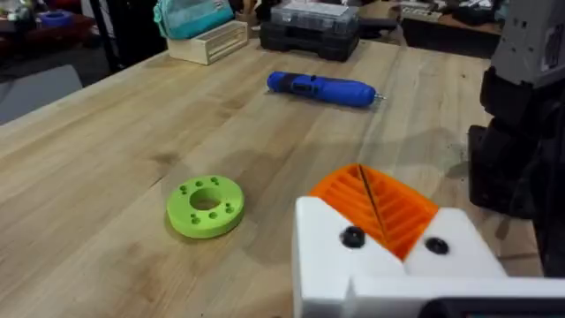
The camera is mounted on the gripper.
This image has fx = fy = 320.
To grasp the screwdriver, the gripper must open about 42 mm.
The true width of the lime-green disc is 85 mm.
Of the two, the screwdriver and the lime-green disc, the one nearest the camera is the lime-green disc.
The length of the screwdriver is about 229 mm.
